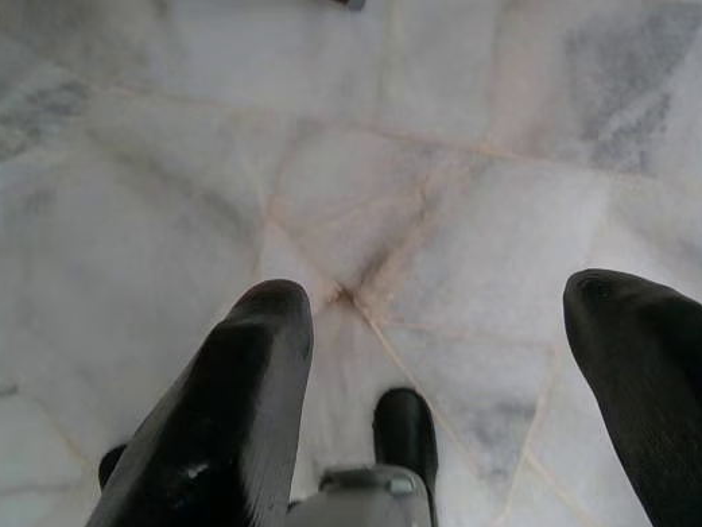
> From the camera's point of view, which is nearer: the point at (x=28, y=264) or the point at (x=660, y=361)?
the point at (x=660, y=361)
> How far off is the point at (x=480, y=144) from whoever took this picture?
27 inches
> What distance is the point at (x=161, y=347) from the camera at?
28 inches
